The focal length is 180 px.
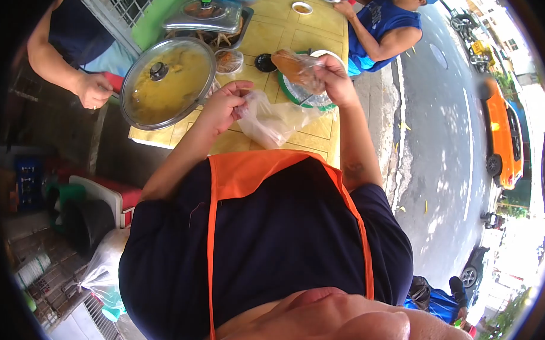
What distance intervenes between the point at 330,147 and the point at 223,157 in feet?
1.362

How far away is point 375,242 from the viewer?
192 mm

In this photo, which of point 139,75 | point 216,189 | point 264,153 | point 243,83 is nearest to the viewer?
point 216,189

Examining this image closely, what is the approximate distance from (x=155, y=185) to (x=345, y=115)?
0.401m

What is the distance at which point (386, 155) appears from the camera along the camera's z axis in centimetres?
161.1

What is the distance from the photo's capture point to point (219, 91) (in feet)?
1.088

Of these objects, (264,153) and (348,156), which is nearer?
(264,153)

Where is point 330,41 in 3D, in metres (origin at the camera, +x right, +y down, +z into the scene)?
(0.238, -0.538, 0.601)

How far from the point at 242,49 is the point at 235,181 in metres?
0.567

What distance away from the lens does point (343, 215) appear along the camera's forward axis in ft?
0.750

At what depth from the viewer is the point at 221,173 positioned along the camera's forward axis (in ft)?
0.879

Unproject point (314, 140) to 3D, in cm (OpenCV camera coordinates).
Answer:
(14.1, -10.1, 60.2)

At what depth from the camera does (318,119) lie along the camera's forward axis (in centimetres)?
59.6

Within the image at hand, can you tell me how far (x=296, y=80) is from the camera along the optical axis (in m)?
0.329

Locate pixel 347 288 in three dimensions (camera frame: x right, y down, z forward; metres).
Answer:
(0.076, 0.122, 0.150)

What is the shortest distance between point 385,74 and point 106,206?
8.935ft

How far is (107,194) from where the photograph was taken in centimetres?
69.3

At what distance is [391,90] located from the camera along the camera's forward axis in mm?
1594

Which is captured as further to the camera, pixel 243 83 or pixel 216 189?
pixel 243 83

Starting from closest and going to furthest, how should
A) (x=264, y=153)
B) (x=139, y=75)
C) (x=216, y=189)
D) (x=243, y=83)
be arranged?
(x=216, y=189) < (x=264, y=153) < (x=243, y=83) < (x=139, y=75)

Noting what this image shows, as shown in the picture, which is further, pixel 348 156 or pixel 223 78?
pixel 223 78

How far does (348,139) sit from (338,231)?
220mm

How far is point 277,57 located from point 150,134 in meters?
0.455
